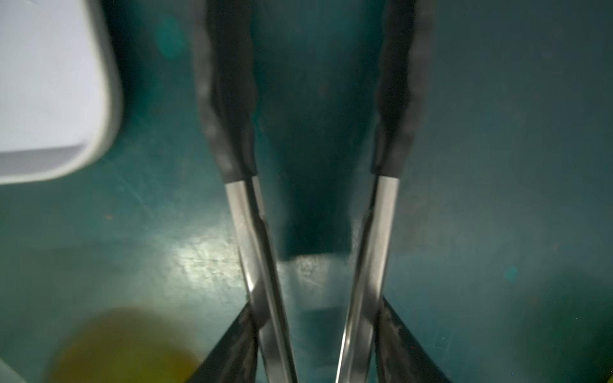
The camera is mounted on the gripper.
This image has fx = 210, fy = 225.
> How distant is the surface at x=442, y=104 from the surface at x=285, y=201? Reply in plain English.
~0.088 metres
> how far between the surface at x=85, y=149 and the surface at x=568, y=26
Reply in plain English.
Roughly 0.218 metres in a straight line.
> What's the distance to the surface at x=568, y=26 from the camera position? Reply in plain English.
It's about 0.099 metres away.
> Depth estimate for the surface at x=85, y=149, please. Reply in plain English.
0.086 metres from the camera.
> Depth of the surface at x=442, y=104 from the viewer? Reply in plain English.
Looks like 0.103 metres.
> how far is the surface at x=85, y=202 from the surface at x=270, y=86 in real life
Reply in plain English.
Roughly 0.102 metres.
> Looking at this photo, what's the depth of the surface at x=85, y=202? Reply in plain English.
That's 0.102 metres.
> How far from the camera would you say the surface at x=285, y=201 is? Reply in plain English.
0.109 metres.
